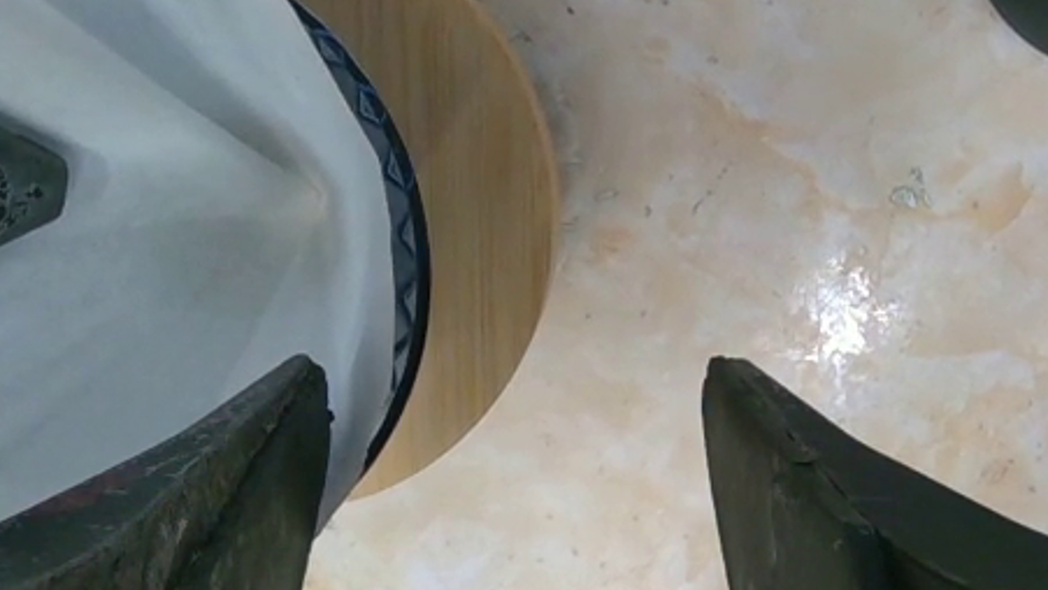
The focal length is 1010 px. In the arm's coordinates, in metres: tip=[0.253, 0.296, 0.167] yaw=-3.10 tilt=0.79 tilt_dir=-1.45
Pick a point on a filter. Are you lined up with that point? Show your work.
Filter: pixel (119, 207)
Spot straight below the gripper: (541, 324)
Gap right in the picture: about -0.063 m
Gap up in the picture: about 0.024 m
Picture right, in the arm's axes = (cos(yaw), sin(yaw)) = (cos(-3.10), sin(-3.10)) = (-0.999, -0.042)
Picture up, in the arm's axes = (-sin(yaw), cos(yaw)) = (0.042, -0.999)
Move = gap right * picture right + gap up * picture up = -0.063 * (-0.999, -0.042) + 0.024 * (0.042, -0.999) = (0.064, -0.021) m
Goal = tip + move = (0.253, 0.296) + (0.064, -0.021) = (0.317, 0.275) m
Length of the move = sqrt(0.064^2 + (-0.021)^2) = 0.067 m
Lined up (within 0.02 m)? 0.067 >= 0.02, so no
